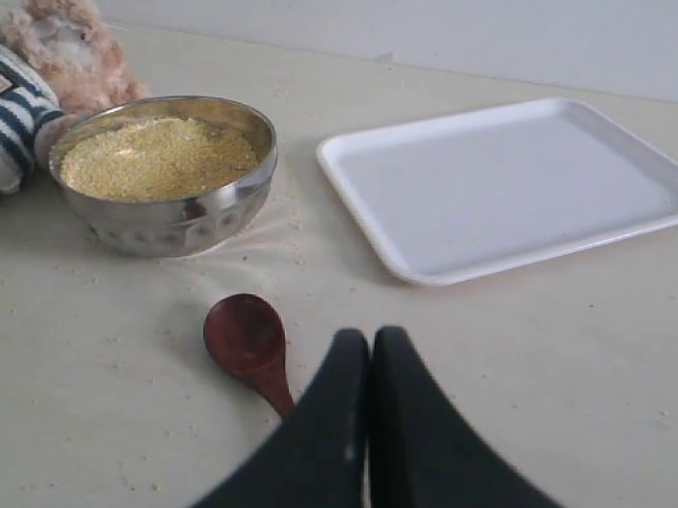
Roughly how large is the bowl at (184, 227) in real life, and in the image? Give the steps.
Physical size ≈ 12.7 cm
Edges: (52, 176), (272, 176)
Size in pixels = 272 - 52 = 220 px
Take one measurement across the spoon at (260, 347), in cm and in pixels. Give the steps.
Physical size ≈ 4.0 cm
Edges: (236, 377), (281, 323)
Size in pixels = sqrt((281 - 236)^2 + (377 - 323)^2) = 70 px
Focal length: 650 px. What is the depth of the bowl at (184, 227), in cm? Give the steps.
Distance from the camera = focal length * physical size / size in pixels = 650 * 12.7 / 220 = 37.5 cm
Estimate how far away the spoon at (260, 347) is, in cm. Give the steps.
Distance from the camera = focal length * physical size / size in pixels = 650 * 4.0 / 70 = 37.1 cm
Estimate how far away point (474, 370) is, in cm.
35.0
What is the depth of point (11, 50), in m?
0.454
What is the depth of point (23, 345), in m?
0.361
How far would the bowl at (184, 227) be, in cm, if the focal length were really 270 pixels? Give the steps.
Distance from the camera = focal length * physical size / size in pixels = 270 * 12.7 / 220 = 15.6 cm
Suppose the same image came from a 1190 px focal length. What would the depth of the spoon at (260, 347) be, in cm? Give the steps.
Distance from the camera = focal length * physical size / size in pixels = 1190 * 4.0 / 70 = 68.0 cm
